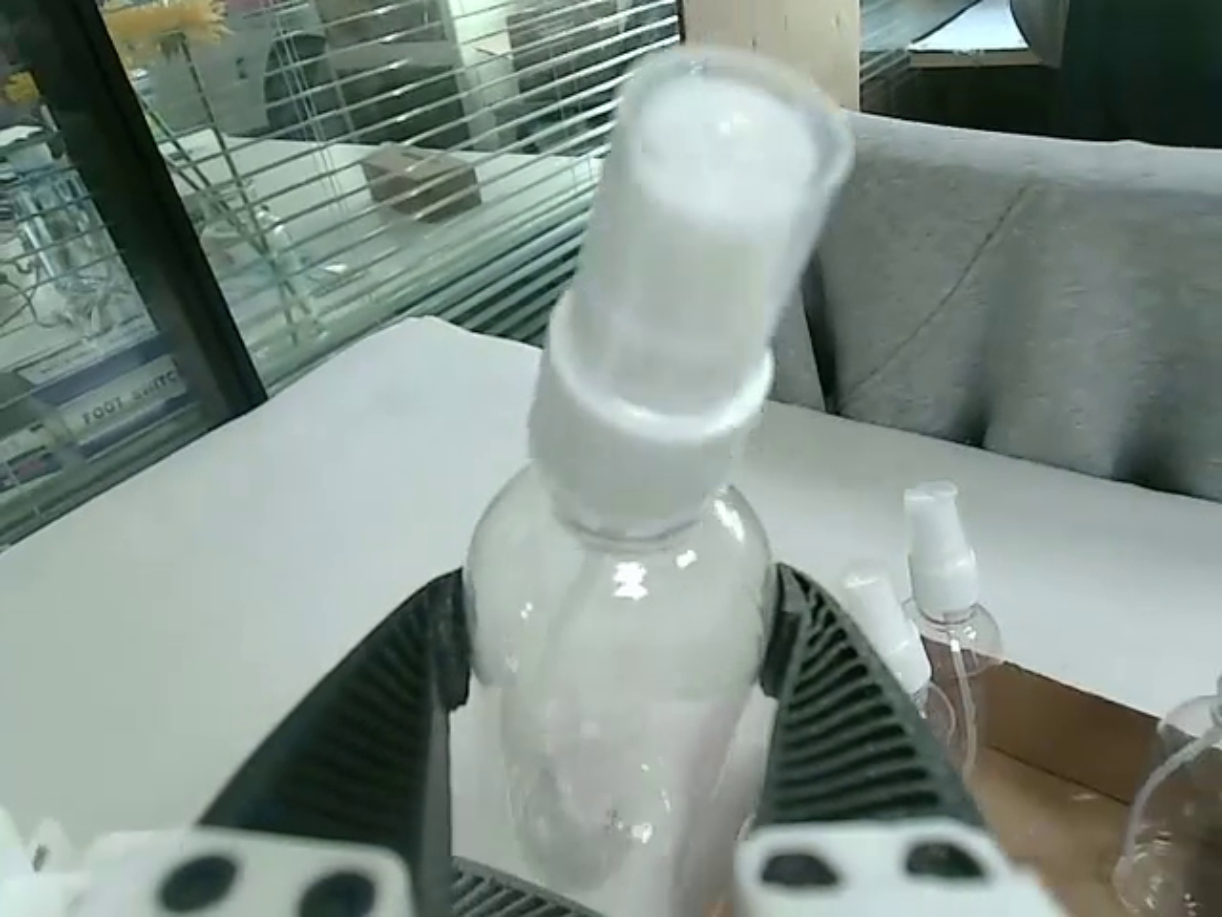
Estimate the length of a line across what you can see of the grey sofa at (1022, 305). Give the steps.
True size ≈ 17.4 cm
Endpoints: (1008, 454), (1039, 138)
Size in pixels = √((1039 − 1008)² + (454 − 138)²) = 318 px
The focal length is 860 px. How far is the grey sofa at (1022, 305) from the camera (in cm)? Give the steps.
Distance from the camera = focal length × true size ÷ size in pixels = 860 × 17.4 ÷ 318 = 47.1 cm
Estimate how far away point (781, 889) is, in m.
0.07
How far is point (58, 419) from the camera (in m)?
0.78
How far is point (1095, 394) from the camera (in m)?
0.45
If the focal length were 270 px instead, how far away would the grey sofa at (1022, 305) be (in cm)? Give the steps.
Distance from the camera = focal length × true size ÷ size in pixels = 270 × 17.4 ÷ 318 = 14.8 cm
